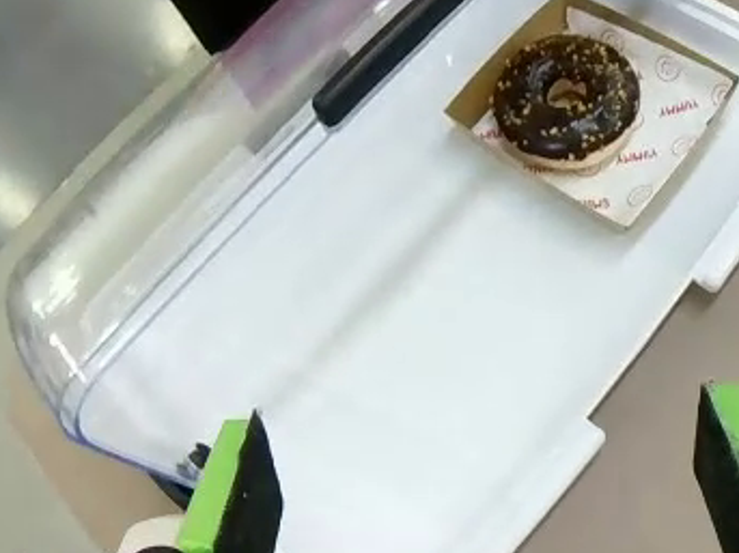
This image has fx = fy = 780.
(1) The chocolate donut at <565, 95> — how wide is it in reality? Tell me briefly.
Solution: Just about 0.091 metres.
